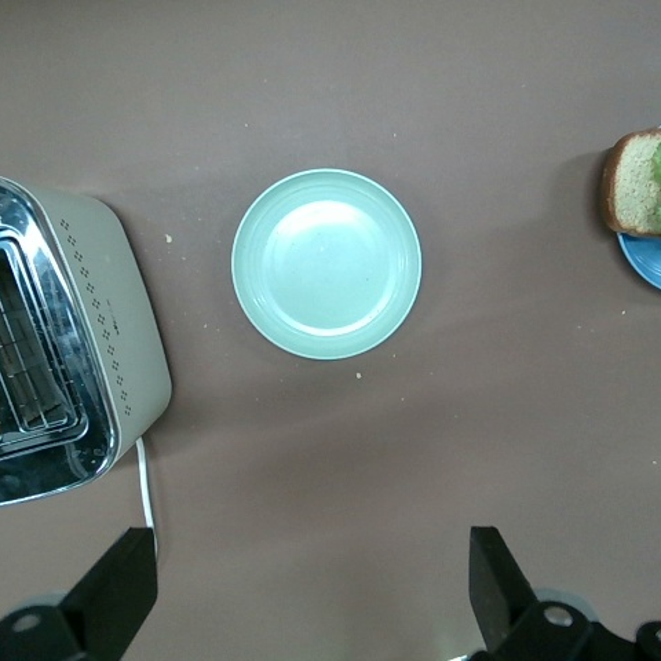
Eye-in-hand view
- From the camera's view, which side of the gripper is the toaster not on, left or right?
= right
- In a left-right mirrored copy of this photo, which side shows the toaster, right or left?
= right
